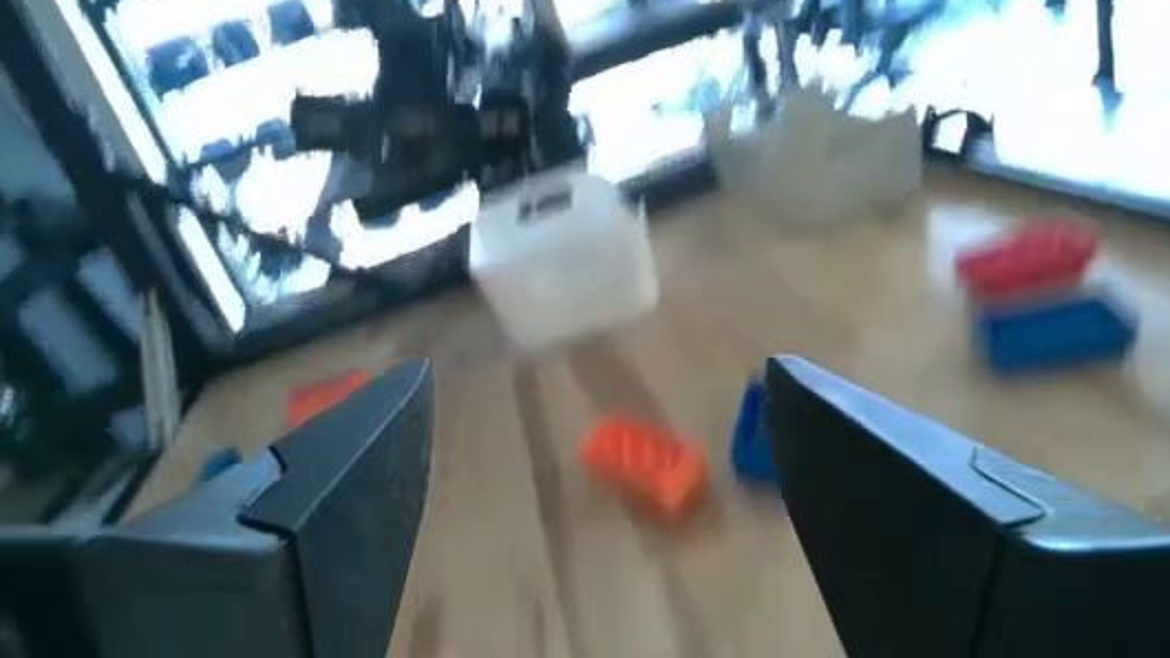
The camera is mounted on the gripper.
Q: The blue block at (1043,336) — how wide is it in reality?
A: 0.034 m
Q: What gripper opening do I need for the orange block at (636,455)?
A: 0.039 m
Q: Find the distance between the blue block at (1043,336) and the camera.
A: 0.350 m
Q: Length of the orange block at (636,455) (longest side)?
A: 0.068 m
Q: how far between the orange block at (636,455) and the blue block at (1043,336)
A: 0.209 m
